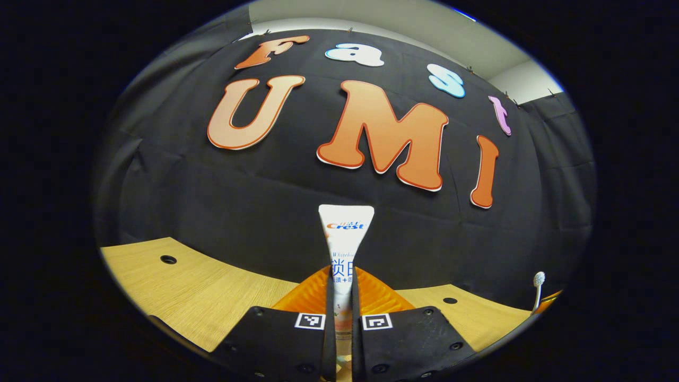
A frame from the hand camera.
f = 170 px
The image puts the surface at x=370, y=112 at a depth of 44.1 cm.
In camera coordinates, the surface at x=316, y=284 has a depth of 10.3 cm.
The distance from the camera to the surface at x=448, y=101 comes out to 47.9 cm.
From where the picture was taken, the surface at x=434, y=243 is about 45.7 cm away.
From where the picture was taken, the surface at x=347, y=195 is about 43.9 cm away.
